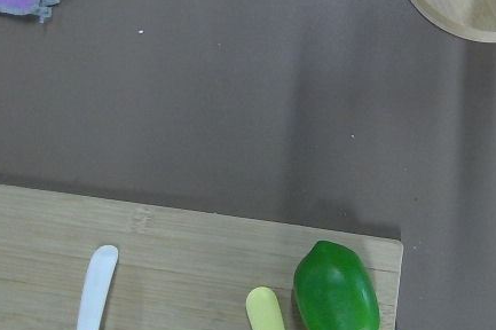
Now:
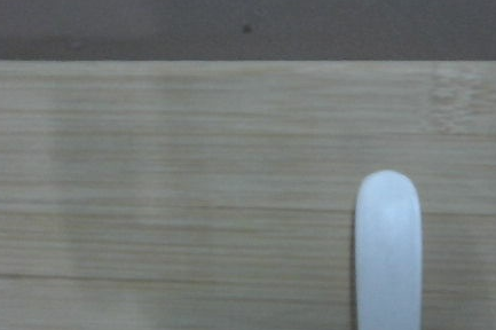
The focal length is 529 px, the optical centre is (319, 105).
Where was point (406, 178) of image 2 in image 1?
[116, 248]
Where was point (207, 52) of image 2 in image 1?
[57, 188]
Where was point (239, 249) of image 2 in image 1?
[47, 271]
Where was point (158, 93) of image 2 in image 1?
[30, 202]
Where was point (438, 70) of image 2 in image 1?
[136, 208]
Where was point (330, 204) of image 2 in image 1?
[87, 256]
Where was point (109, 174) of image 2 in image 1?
[2, 233]
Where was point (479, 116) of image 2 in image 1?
[149, 227]
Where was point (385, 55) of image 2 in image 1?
[128, 199]
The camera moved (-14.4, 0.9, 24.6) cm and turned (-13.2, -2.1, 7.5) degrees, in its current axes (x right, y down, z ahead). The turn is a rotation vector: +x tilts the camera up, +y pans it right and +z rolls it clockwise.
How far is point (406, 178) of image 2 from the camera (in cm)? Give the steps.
In image 1: (116, 248)
Lens distortion: small
Without the rotation = (116, 248) rotated by (13.2, 2.1, -7.5) degrees = (157, 145)
Parallax in x = 157 − 406 = -249 px
Pixels from centre = 157 − 319 = -162 px
Depth = (focal length × move right − pixels from centre × move ahead) / parallax = (529 × (-14.4) − (-162) × 24.6) / (-249) = (-7617.6 − (-3985.2)) / (-249) = -3632.4 / (-249) = 14.6 cm
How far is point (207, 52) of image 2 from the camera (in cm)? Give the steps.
In image 1: (57, 188)
Lens distortion: small
Without the rotation = (57, 188) rotated by (13.2, 2.1, -7.5) degrees = (89, 96)
Parallax in x = 89 − 207 = -118 px
Pixels from centre = 89 − 319 = -230 px
Depth = (focal length × move right − pixels from centre × move ahead) / parallax = (529 × (-14.4) − (-230) × 24.6) / (-118) = (-7617.6 − (-5658)) / (-118) = -1959.6 / (-118) = 16.6 cm
